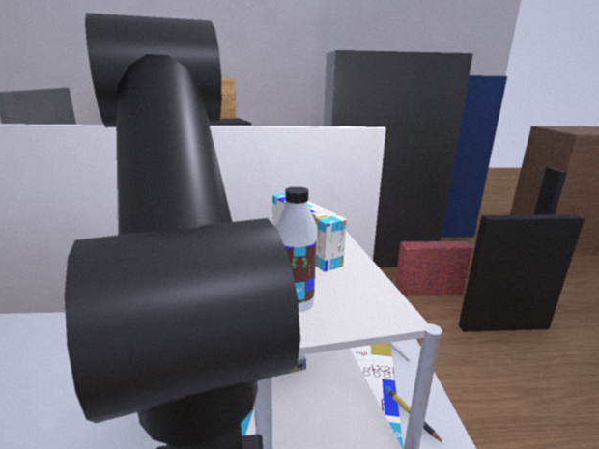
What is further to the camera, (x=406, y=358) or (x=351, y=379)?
(x=406, y=358)

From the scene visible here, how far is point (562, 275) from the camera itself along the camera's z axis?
1814 mm

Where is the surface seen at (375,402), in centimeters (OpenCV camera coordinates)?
(13.5, 31.8, 67.4)

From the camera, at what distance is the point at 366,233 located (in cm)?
123.7

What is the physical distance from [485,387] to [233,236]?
5.597 feet

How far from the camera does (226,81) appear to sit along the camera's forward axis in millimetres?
2314

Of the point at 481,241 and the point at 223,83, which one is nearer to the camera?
the point at 481,241

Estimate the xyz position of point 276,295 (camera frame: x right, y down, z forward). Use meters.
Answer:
(-0.012, 0.039, 0.206)

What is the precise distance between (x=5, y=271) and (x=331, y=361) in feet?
3.61

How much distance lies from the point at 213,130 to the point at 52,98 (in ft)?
4.34

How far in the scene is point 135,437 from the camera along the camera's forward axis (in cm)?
61.5

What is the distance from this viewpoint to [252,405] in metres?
0.25

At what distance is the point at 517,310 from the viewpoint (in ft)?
6.14

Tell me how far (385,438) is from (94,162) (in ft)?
3.36

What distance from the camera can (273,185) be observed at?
115.6 centimetres

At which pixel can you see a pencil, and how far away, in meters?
[407, 407], 0.665 meters

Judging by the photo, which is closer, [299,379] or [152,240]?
[152,240]

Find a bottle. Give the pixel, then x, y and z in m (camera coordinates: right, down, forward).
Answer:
[299, 243], at (0.001, 0.024, 0.472)

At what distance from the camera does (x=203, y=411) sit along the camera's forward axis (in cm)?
21.8
